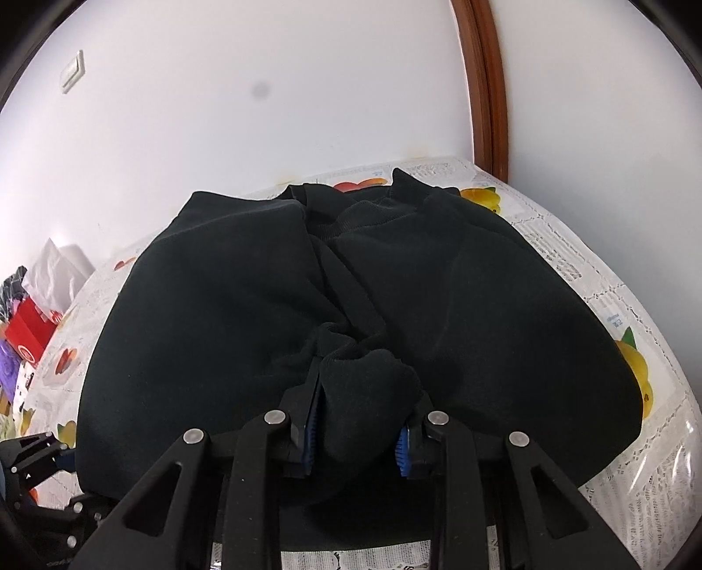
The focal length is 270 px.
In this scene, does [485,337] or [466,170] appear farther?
[466,170]

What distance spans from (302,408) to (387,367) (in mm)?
34

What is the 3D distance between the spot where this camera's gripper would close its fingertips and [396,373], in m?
0.037

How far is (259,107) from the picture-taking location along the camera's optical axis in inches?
14.97

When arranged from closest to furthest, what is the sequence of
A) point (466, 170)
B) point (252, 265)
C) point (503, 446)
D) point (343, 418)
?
point (503, 446) < point (343, 418) < point (252, 265) < point (466, 170)

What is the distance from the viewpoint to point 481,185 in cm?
33.5

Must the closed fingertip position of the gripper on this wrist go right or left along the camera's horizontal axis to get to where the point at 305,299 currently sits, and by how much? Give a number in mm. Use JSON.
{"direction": "left", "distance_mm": 28}

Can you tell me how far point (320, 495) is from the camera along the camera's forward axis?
8.1 centimetres

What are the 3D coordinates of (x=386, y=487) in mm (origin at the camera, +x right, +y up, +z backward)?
(13, -74, -88)

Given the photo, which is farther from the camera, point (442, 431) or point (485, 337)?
point (485, 337)

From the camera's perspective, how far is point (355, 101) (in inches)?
15.79

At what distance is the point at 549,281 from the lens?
0.143 metres

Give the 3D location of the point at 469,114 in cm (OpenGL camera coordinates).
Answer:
(23.4, 36.6, -42.3)

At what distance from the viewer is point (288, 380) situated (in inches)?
4.89

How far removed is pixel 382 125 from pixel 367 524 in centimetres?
54.2

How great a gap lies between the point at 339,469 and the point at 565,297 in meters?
0.158

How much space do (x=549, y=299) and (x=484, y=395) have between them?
0.242 ft

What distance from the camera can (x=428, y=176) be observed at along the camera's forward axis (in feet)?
1.268

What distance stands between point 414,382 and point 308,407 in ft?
0.131

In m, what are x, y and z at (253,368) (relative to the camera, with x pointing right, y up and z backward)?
(-0.052, -0.038, -0.135)

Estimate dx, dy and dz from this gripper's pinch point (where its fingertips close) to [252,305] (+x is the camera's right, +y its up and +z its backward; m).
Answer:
(-0.059, 0.031, -0.024)

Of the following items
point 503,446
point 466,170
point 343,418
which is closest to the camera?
point 503,446

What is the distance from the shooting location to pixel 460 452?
2.41 inches

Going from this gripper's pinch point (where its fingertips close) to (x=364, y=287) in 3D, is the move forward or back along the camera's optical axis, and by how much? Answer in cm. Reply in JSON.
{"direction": "forward", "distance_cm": 3.6}

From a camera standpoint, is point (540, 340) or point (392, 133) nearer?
point (540, 340)

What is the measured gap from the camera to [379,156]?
0.471 metres

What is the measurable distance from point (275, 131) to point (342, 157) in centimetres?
13.4
